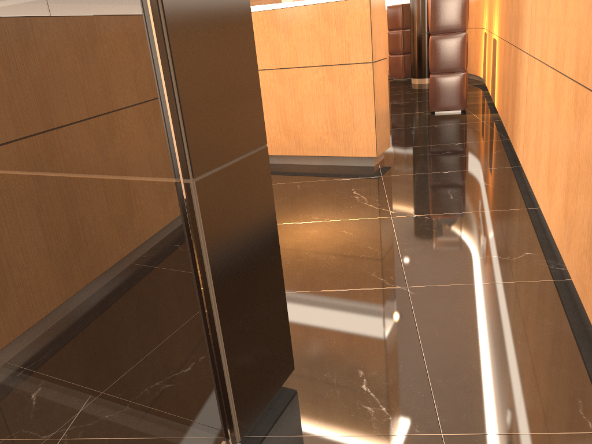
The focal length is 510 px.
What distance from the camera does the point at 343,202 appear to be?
392 cm

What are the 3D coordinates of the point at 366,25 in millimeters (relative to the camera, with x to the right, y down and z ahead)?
(588, -1643, 4292)

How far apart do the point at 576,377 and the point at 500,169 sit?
2.74m

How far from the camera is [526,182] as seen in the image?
3.90 m

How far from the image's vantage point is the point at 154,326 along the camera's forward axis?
122 cm

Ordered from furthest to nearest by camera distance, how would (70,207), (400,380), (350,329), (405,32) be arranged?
(405,32) > (350,329) > (400,380) > (70,207)

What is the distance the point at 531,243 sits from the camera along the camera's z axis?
292 cm

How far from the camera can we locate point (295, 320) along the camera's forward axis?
2403 millimetres

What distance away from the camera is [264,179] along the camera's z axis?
166 centimetres

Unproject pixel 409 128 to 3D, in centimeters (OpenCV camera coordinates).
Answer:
(138, -114, 624)

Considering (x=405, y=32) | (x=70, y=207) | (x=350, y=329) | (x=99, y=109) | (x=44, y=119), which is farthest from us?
(x=405, y=32)

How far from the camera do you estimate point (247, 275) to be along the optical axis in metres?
1.61

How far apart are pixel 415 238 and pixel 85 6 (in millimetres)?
2495

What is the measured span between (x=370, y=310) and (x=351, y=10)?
2.89m

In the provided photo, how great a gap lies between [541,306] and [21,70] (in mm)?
2229

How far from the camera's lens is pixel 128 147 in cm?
112

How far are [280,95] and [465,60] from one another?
299 centimetres

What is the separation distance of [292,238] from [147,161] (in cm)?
219

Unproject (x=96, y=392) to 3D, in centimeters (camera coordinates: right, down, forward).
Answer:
(-40, 34, 102)

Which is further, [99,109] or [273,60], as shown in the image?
[273,60]

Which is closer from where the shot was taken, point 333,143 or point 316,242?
point 316,242

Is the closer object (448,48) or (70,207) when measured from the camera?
(70,207)

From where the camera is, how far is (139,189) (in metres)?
1.16
